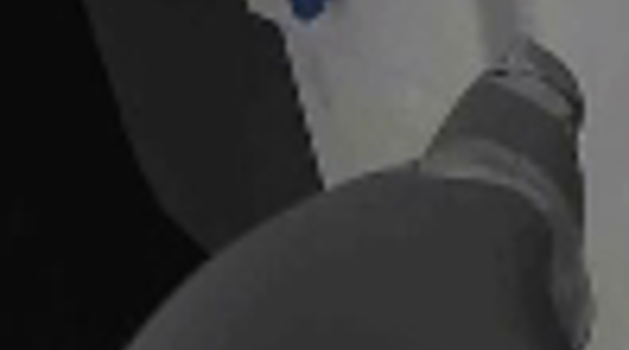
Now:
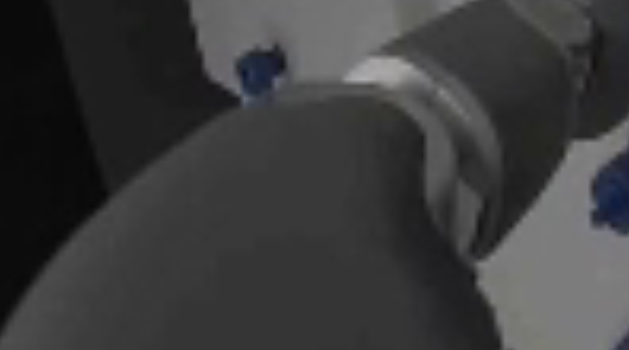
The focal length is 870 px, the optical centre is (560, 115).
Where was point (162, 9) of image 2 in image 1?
out of view
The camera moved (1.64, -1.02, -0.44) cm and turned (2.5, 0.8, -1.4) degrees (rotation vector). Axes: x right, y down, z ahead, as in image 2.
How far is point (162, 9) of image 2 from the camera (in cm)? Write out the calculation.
Same point in image 1: out of view, so can't triangulate
Depth ≈ 41.7 cm
